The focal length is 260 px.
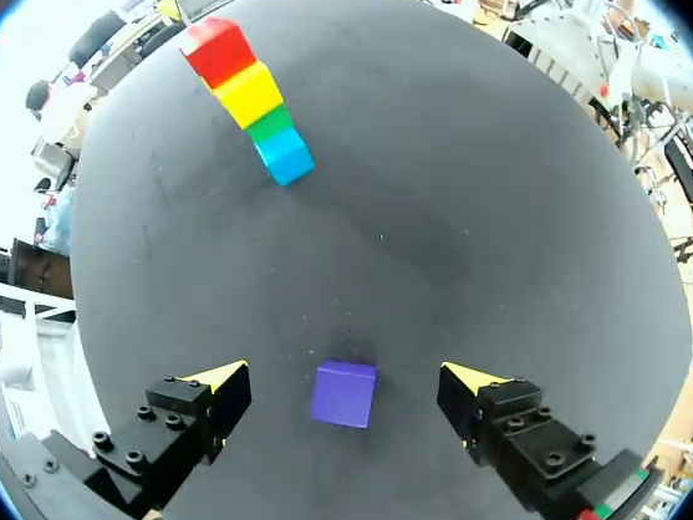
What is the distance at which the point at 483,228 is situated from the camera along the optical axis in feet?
0.536

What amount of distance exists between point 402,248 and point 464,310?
0.187 ft

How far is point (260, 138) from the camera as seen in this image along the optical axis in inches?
6.32

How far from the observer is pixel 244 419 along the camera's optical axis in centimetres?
15.0

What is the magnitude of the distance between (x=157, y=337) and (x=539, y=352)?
297 mm

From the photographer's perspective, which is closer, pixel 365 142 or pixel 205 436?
pixel 205 436

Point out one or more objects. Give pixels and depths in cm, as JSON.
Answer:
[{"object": "purple cube", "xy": [346, 393], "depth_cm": 12.1}]

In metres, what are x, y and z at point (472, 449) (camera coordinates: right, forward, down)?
(0.043, 0.064, 0.064)

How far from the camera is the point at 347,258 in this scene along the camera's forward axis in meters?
0.170

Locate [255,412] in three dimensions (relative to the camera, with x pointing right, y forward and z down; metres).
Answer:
(-0.062, 0.151, 0.104)

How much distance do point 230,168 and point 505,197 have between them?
0.225 metres

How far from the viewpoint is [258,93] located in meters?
0.119

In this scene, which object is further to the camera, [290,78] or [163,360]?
[290,78]

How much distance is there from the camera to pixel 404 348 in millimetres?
151

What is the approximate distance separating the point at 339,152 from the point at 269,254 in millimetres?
94

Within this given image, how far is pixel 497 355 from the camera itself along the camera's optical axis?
0.141 meters

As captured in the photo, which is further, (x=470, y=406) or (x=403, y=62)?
(x=403, y=62)

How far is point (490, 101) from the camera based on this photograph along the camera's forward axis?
192 mm
